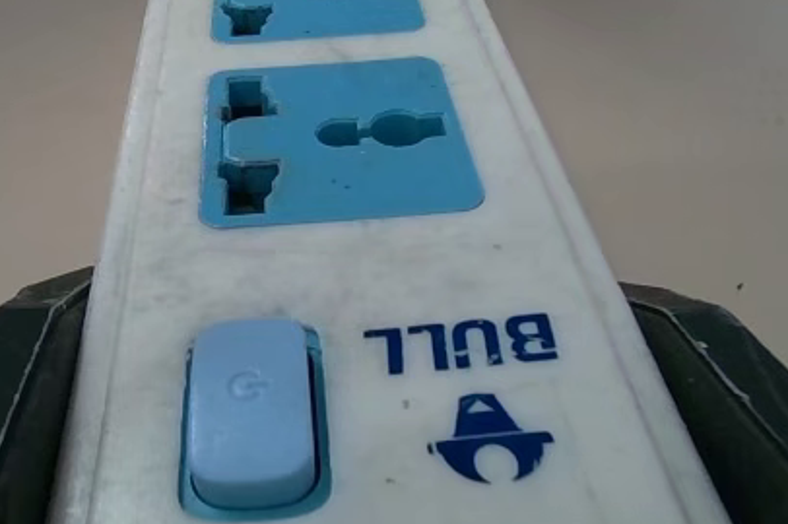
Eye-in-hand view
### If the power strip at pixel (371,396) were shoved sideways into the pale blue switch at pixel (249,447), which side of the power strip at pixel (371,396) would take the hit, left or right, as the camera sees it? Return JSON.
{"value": "left"}

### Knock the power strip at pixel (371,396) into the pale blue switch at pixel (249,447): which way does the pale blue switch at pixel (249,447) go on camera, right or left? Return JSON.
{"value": "left"}

